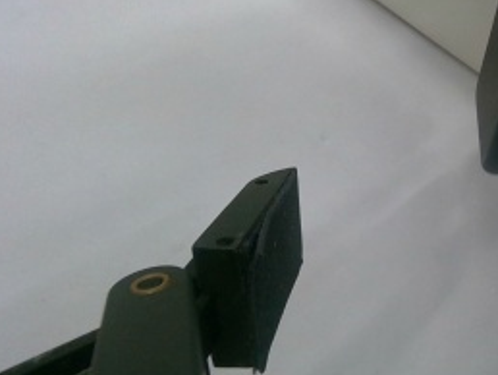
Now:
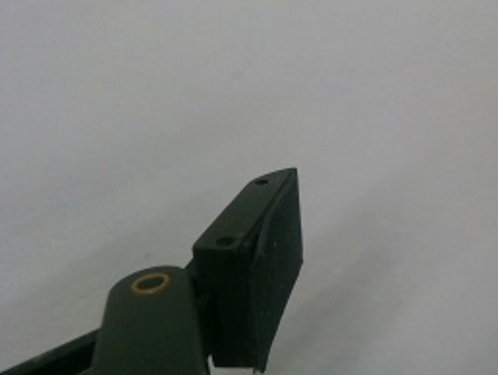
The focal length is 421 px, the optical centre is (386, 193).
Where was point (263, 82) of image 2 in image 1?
hidden
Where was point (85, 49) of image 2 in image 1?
[15, 232]
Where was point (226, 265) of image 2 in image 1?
on the gripper
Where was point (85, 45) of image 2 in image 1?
[16, 228]
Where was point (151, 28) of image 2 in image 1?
[89, 199]
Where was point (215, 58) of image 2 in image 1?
[154, 229]
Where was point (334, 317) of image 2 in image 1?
out of view
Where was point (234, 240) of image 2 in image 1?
on the gripper
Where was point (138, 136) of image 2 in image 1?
[61, 334]
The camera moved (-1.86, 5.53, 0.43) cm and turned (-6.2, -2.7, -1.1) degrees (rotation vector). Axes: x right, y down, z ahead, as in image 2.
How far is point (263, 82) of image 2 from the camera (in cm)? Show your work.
Match in image 1: hidden, so can't triangulate
Estimated depth ≈ 19.2 cm
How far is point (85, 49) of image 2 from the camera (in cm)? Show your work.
Match in image 1: (15, 232)
Lens distortion: small
Without the rotation = (15, 232) rotated by (6.2, 2.7, 1.1) degrees = (50, 179)
Shift in y = 179 − 49 = 130 px
Pixels from centre = 179 − 193 = -14 px
Depth = (focal length × move down − pixels from centre × move ahead) ÷ shift = (421 × 5.53 − (-14) × 0.43) ÷ 130 = (2328.13 − (-6.02)) ÷ 130 = 2334.15 ÷ 130 = 18.0 cm
